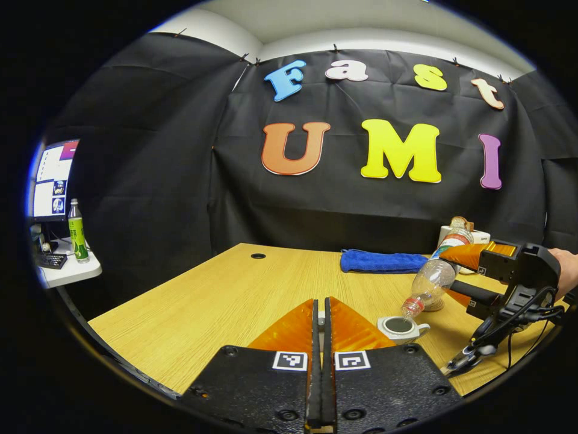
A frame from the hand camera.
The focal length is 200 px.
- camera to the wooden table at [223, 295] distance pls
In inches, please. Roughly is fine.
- Looks like 14 in.
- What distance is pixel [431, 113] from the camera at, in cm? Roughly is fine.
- I'd say 56 cm.
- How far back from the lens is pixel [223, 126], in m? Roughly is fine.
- About 0.85 m from the camera.
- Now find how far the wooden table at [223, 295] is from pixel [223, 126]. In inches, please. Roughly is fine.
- The distance is about 35 in.
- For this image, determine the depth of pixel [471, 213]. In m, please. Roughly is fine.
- About 0.52 m.
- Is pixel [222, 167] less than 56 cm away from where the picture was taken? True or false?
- False.
